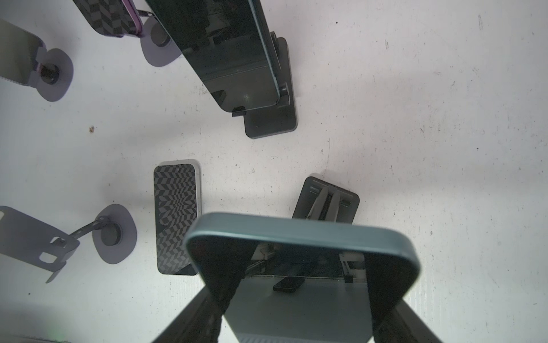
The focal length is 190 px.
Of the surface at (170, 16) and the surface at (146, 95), the surface at (146, 95) is lower.
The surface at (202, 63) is 98 mm above the tabletop.
